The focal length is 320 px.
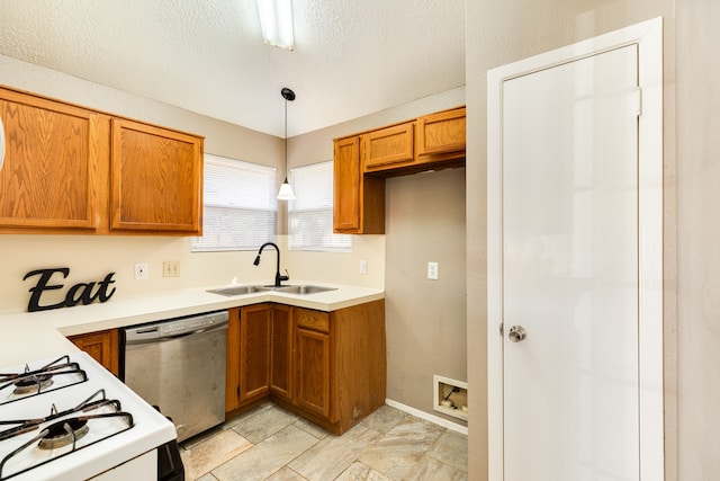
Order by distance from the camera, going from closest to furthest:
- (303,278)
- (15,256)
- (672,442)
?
1. (672,442)
2. (15,256)
3. (303,278)

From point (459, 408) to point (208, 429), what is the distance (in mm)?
1787

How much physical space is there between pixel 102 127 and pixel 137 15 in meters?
0.71

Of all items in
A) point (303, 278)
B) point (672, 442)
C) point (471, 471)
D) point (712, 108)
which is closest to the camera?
point (712, 108)

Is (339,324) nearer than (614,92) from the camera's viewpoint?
No

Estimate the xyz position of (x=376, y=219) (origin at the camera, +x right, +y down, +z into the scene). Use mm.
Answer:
(135, -177, 2627)

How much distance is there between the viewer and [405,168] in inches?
92.1

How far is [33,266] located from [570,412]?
301 centimetres

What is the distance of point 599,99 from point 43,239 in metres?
3.07

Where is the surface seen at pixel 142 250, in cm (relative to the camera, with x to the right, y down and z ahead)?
(-167, 8, 244)

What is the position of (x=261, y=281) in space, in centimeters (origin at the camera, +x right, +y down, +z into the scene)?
(-101, 42, 326)

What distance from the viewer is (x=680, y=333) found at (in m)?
1.00

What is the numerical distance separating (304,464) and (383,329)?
1092mm

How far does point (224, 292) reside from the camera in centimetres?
279

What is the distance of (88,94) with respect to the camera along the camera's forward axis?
2.18m

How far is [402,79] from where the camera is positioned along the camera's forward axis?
237cm

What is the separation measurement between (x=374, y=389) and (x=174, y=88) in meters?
2.82

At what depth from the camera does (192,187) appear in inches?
94.2

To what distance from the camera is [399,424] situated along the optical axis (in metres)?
2.37

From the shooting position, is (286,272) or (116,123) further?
(286,272)

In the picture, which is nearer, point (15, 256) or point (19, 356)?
point (19, 356)

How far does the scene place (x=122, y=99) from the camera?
2322mm

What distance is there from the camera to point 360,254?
9.36 ft
